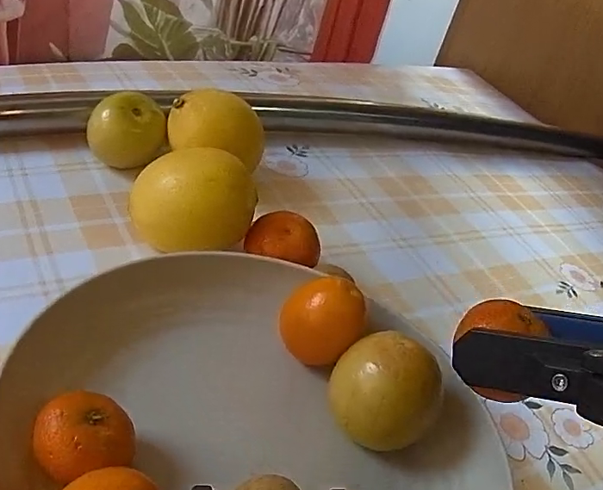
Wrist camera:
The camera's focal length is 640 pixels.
Prompt: How far is the point at (x=505, y=40) away from the point at (x=224, y=277) (millimeters)?
Response: 595 mm

Prompt: How far is the point at (x=261, y=6) away from the point at (x=192, y=333) (millimeters)?
Response: 630 mm

Prompt: How far is the point at (x=151, y=272) away from the point at (x=491, y=14) (millimeters)?
Response: 623 mm

Prompt: camera distance: the point at (x=151, y=272) less than the point at (x=261, y=6)? Write 1 for yes and 0 for no.
Response: 1

Prompt: distance from camera to the point at (x=224, y=277) (millimeters)?
Response: 277 mm

